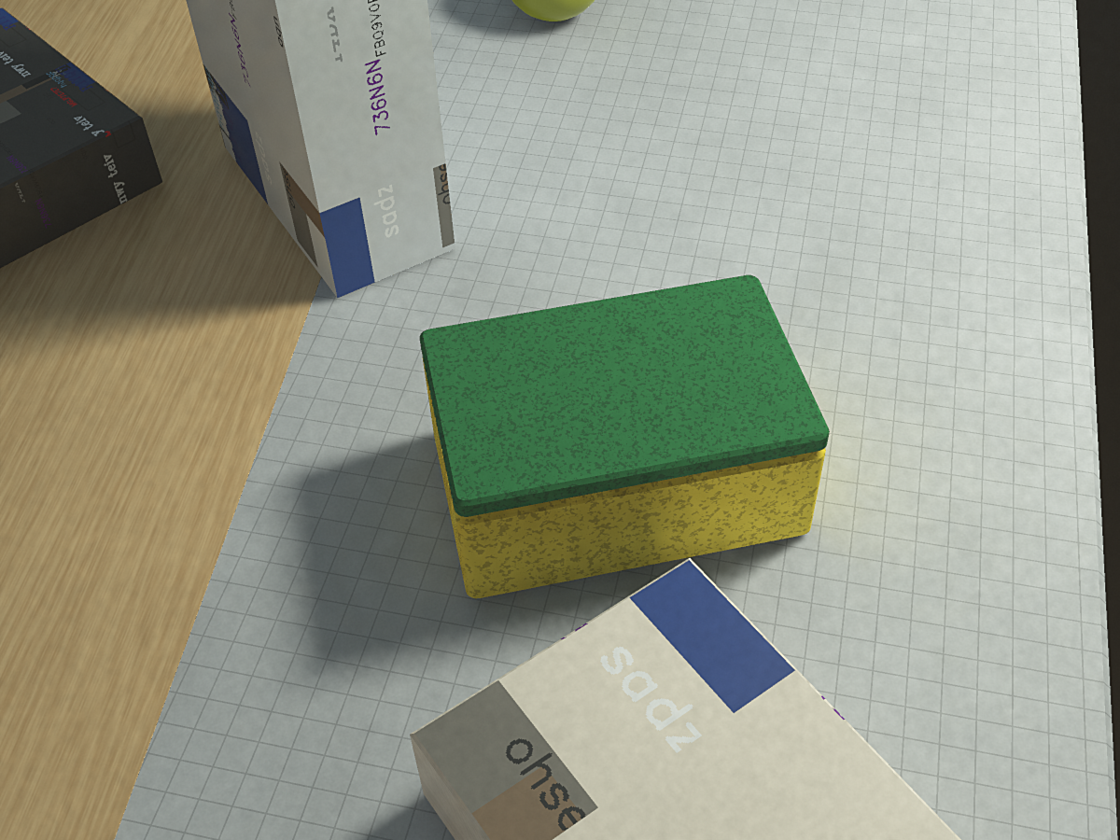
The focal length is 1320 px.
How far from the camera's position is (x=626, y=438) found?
0.313 m

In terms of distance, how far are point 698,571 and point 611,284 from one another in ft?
0.434

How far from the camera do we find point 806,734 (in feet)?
0.896

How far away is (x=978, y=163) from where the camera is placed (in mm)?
442

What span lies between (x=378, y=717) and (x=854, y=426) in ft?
0.501

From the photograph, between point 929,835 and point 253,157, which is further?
point 253,157

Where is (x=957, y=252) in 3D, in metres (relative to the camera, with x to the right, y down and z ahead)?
(0.124, -0.052, 0.413)

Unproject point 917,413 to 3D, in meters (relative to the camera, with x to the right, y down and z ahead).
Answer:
(0.100, -0.002, 0.369)

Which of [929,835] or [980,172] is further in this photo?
[980,172]

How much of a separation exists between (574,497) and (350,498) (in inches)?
2.94

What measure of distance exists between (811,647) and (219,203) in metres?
0.245

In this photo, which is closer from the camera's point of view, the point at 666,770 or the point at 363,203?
the point at 666,770

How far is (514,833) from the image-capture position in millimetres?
261

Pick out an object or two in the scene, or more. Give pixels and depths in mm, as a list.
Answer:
- sponge [621,434]: 314 mm

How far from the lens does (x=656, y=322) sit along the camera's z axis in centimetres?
33.8

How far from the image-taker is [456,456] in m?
0.310

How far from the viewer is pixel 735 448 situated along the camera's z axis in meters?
0.310

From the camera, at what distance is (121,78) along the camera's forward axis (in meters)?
0.487
